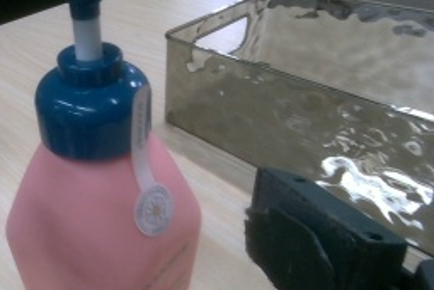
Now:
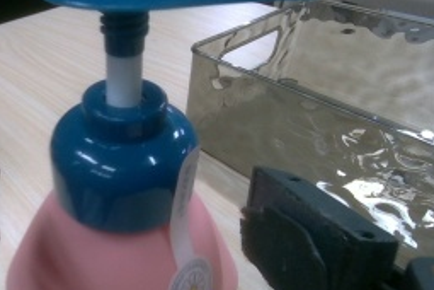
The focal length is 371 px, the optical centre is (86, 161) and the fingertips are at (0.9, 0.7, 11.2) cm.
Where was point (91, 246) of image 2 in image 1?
[71, 176]
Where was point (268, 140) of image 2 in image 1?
[243, 117]
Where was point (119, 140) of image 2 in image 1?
[88, 86]
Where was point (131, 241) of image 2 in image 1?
[103, 168]
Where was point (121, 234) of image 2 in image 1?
[94, 163]
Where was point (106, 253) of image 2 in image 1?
[83, 180]
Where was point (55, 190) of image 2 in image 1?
[42, 136]
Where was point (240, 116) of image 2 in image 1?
[216, 96]
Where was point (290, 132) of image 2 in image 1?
[263, 109]
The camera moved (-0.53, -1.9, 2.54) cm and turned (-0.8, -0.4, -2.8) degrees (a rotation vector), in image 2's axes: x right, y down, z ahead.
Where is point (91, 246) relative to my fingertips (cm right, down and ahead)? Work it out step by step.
Same point in image 1: (71, 176)
Lens distortion: small
Without the rotation = (71, 176) rotated by (0.8, 0.4, 2.8) degrees = (73, 170)
Disparity in y = 170 - 246 = -76 px
Pixels from centre = 170 - 161 = 9 px
Depth = (focal length · move down - pixels from centre · move ahead) / disparity = (371 · (-1.9) - 9 · 2.54) / (-76) = (-704.9 - 22.86) / (-76) = -727.76 / (-76) = 9.6 cm
Right of the camera = (x - centre x) · depth / focal length = (91 - 86) · 9.6 / 371 = 0.1 cm
Down from the camera = (y - centre y) · depth / focal length = (246 - 161) · 9.6 / 371 = 2.2 cm
From the fingertips = (right, down, depth) - fingertips = (0.1, 2.2, 9.6) - (0.9, 0.7, 11.2) = (-0.8, 1.5, -1.6) cm
Between the fingers? yes
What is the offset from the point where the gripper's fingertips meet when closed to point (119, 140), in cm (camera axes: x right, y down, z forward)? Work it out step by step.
Same point in image 1: (88, 86)
Lens distortion: small
Without the rotation = (88, 86) rotated by (0.8, 0.4, 2.8) degrees = (94, 81)
Disparity in y = 81 - 140 = -59 px
Pixels from centre = 81 - 161 = -80 px
Depth = (focal length · move down - pixels from centre · move ahead) / disparity = (371 · (-1.9) - (-80) · 2.54) / (-59) = (-704.9 - (-203.2)) / (-59) = -501.7 / (-59) = 8.5 cm
Right of the camera = (x - centre x) · depth / focal length = (119 - 86) · 8.5 / 371 = 0.8 cm
Down from the camera = (y - centre y) · depth / focal length = (140 - 161) · 8.5 / 371 = -0.5 cm
From the fingertips = (right, down, depth) - fingertips = (0.8, -0.5, 8.5) - (0.9, 0.7, 11.2) = (-0.1, -1.2, -2.7) cm
Between the fingers? no
